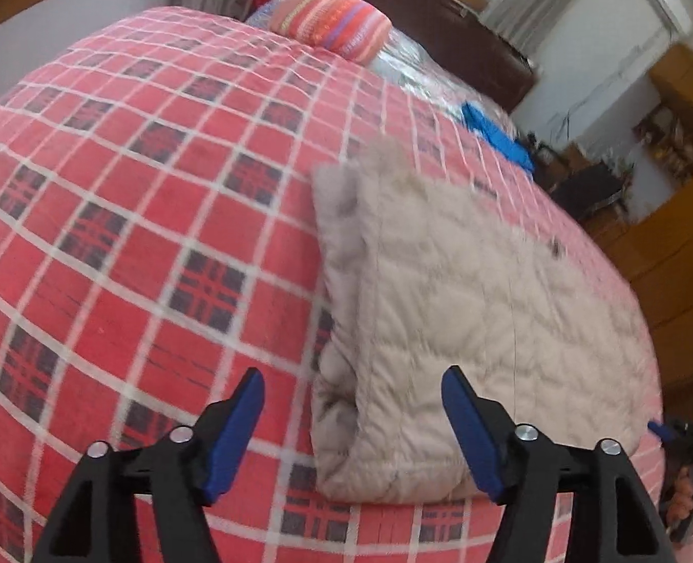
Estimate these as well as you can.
Seen from the camera, of the red checked bedspread seen at (112, 227) and the striped pillow seen at (333, 24) the further one is the striped pillow.
In this image, the depth of the beige quilted garment seen at (461, 309) is roughly 0.201 m.
Along the camera's viewing axis, the surface at (368, 401) is 0.149 m out.
The depth of the surface at (571, 230) is 0.543 m.
In this image, the surface at (477, 179) is behind the surface at (257, 311) by roughly 0.219 m.
A straight line from the beige quilted garment seen at (461, 309) to the red checked bedspread seen at (112, 227) would be 0.238 m long.
Along the camera's viewing axis, the surface at (365, 445) is 0.139 m out.
The scene depth at the surface at (126, 183) is 0.178 m.
